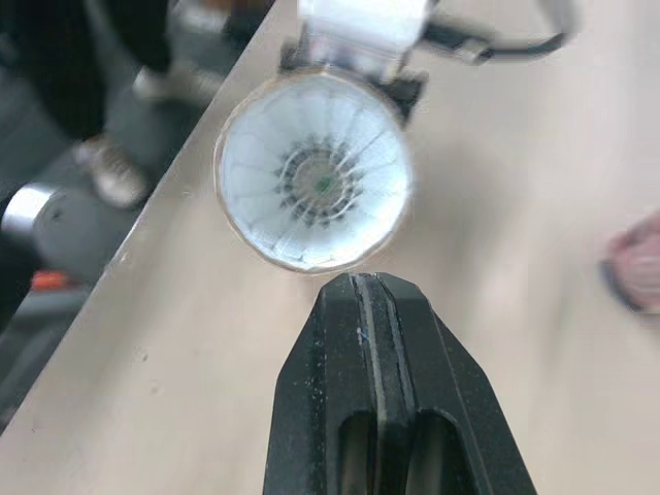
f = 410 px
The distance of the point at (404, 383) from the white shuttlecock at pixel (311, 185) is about 14.2 centimeters.
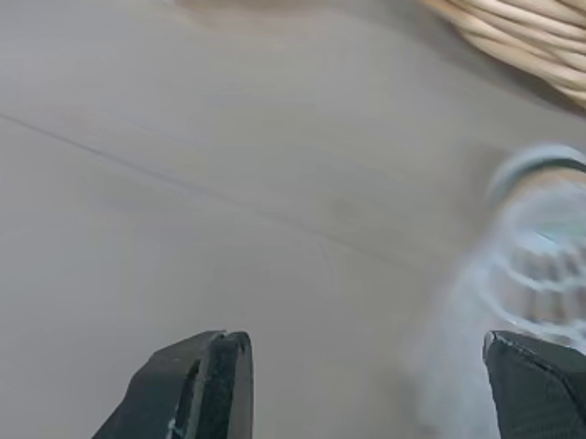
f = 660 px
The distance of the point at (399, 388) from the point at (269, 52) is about 13.3 centimeters.
